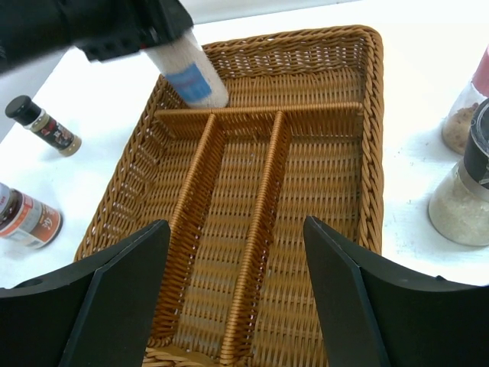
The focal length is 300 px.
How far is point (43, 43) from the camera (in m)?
0.198
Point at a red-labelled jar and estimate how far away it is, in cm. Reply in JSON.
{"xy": [24, 218], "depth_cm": 37.9}
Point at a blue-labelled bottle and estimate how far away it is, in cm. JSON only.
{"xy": [186, 70], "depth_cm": 34.3}
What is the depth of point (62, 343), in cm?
6.5
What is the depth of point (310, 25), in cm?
47.9
